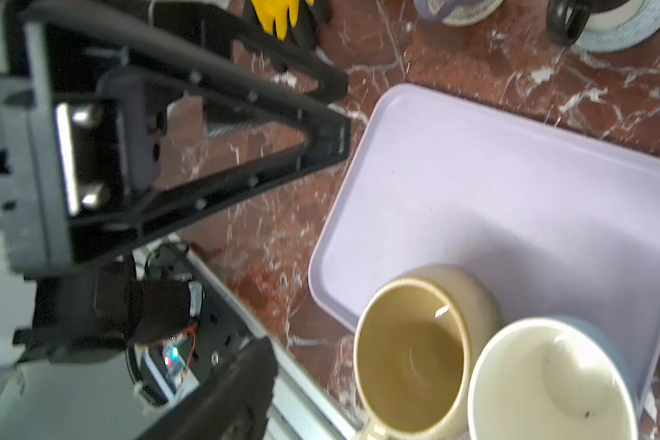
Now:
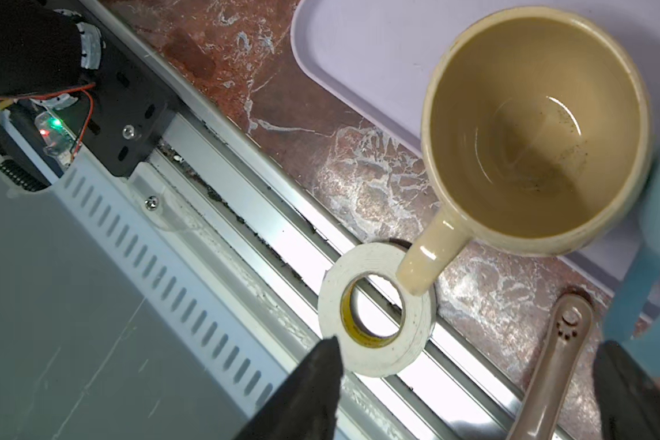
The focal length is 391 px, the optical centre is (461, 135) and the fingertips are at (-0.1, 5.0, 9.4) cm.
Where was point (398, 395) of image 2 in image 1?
out of view
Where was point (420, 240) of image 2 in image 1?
[366, 434]
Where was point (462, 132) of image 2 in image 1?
[391, 348]
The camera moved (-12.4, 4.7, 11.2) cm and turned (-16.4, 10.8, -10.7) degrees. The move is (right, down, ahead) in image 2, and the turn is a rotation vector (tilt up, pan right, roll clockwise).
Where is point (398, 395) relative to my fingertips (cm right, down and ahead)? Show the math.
Match in image 1: out of view, so can't triangulate
Depth by eye ≈ 23.7 cm
Right of the camera ≈ -3.8 cm
Down from the camera ≈ 14.8 cm
Offset = (right, down, depth) − fingertips = (-3.8, 14.8, 23.7) − (-0.1, 5.0, 9.4) = (-3.7, 9.8, 14.3) cm
If I closed now, would that point be between the fingertips? no
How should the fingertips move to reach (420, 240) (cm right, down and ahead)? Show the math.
Match in image 1: (366, 434)
Lens distortion: small
With the camera's turn undone = (366, 434) rotated by (16.4, -10.8, 10.7) degrees = (263, 273)
Shift in x = 263 − 420 = -157 px
Pixels from centre = 263 − 461 = -198 px
Depth = (focal length × move right − pixels from centre × move ahead) / shift = (391 × (-12.4) − (-198) × 11.2) / (-157) = (-4848.4 − (-2217.6)) / (-157) = -2630.8 / (-157) = 16.8 cm
Right of the camera ≈ -1.8 cm
Down from the camera ≈ 4.2 cm
Offset = (right, down, depth) − fingertips = (-1.8, 4.2, 16.8) − (-0.1, 5.0, 9.4) = (-1.7, -0.8, 7.4) cm
If I closed now, would that point be between the fingertips? no
